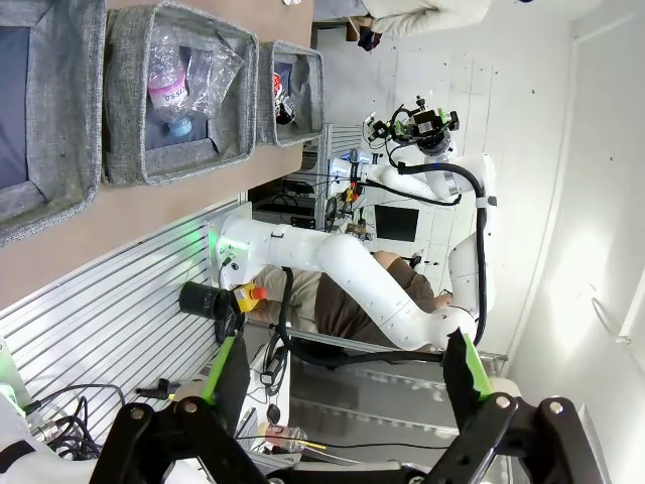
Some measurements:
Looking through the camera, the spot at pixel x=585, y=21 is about 7.2 ft away.
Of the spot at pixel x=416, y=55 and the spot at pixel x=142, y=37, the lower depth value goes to the spot at pixel x=142, y=37.
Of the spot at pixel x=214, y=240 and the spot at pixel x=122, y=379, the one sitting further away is the spot at pixel x=214, y=240.
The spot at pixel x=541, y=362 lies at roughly 9.5 ft from the camera.
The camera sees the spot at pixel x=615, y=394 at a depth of 5.2 ft.
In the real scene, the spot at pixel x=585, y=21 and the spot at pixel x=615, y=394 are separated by 9.9 ft, point to point.
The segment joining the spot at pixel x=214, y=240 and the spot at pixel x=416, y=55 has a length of 9.9 ft.
